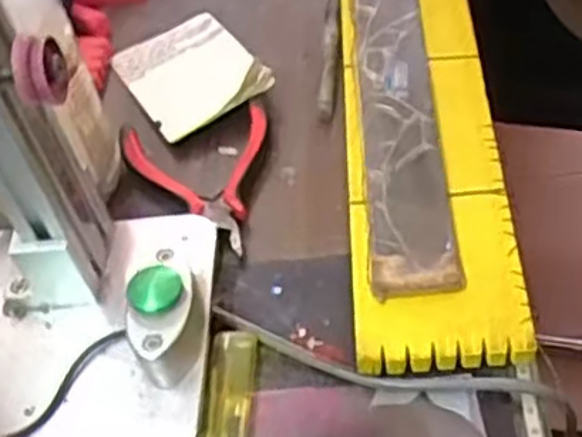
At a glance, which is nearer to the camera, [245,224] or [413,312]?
[413,312]

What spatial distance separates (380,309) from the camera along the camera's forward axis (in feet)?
1.300

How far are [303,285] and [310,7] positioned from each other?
8.44 inches

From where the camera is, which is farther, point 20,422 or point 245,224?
point 245,224

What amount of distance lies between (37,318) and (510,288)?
217mm

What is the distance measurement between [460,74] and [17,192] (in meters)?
0.252

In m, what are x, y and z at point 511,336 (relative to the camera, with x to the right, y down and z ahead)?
(0.099, 0.053, 0.380)

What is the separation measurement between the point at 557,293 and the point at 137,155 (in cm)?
120.5

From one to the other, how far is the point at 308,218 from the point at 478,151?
0.098 metres

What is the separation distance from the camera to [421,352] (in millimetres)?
380

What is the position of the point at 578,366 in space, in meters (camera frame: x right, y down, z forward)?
(0.369, 0.191, 1.076)

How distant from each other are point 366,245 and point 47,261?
0.143 metres

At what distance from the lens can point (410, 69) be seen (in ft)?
1.613

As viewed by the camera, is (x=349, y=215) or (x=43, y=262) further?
(x=349, y=215)

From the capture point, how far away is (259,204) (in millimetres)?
469

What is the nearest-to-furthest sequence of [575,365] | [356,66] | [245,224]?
[245,224], [356,66], [575,365]

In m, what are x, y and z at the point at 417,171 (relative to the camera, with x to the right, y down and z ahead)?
(0.066, -0.024, 0.445)

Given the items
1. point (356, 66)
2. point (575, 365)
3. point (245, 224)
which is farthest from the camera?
point (575, 365)

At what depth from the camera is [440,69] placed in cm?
49.7

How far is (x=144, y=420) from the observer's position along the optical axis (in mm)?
368

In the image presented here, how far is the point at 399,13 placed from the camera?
527 mm

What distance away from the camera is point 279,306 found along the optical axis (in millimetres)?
417

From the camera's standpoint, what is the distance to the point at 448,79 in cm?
49.1
